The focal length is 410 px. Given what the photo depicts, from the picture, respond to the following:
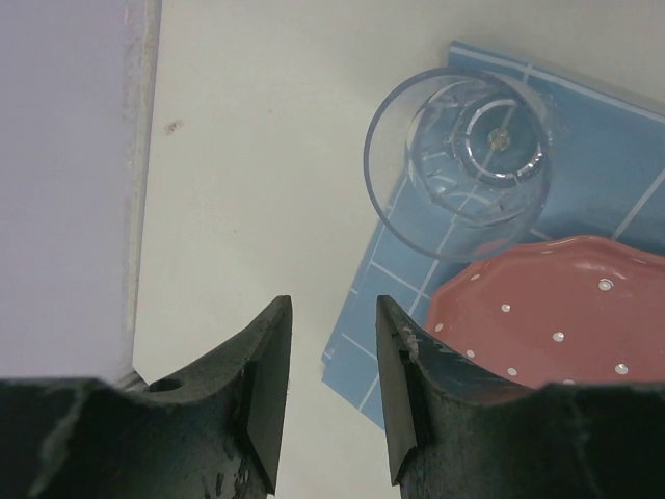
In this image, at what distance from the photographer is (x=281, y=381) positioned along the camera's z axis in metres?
0.11

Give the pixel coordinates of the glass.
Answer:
(457, 160)

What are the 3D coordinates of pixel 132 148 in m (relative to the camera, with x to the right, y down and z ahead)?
(-0.225, -0.109, 0.438)

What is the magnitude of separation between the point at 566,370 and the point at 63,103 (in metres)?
0.45

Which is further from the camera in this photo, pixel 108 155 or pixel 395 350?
pixel 108 155

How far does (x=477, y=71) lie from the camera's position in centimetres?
23.3

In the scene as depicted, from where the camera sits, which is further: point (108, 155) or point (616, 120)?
point (108, 155)

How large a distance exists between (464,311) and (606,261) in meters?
0.09

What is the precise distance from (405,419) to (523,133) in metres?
0.20

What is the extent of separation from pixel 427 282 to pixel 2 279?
426mm

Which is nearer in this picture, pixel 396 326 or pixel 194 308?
pixel 396 326

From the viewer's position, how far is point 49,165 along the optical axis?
0.38 metres

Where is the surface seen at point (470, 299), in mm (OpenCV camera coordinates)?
(88, 34, 272)

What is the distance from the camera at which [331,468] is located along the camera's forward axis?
44.0 cm

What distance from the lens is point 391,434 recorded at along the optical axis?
0.10 metres

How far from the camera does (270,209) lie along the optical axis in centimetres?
37.1

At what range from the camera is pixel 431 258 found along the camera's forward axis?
29.1 cm

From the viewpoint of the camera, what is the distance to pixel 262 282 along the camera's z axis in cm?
41.0
